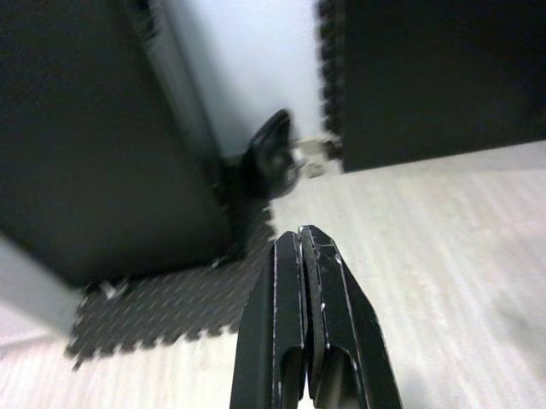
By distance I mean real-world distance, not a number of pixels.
Now find how far pixel (480,273) is from pixel (82,327). Reply in plain English. -> About 107.4 cm, straight-line.
I want to know how far pixel (459,378) is from the camera. Reply in plain English. -> It's about 71.6 cm away.
Please compare pixel (266,210) and pixel (465,248) and say which is nearer to the camera. Reply in plain English. -> Pixel (465,248) is nearer the lens.
Pixel (465,248) is how far from pixel (295,331)? Reply in plain English. -> Approximately 95.7 cm.
What's the depth to pixel (480,273)? Reply in plain English. -> I'd say 84.5 cm.
how much further is pixel (82,327) than pixel (174,391) from the cam
Reply in plain English. -> Depth difference is 18.8 cm.
Depth reading at pixel (295,331)? Reply in plain English. -> It's roughly 6.8 cm from the lens.
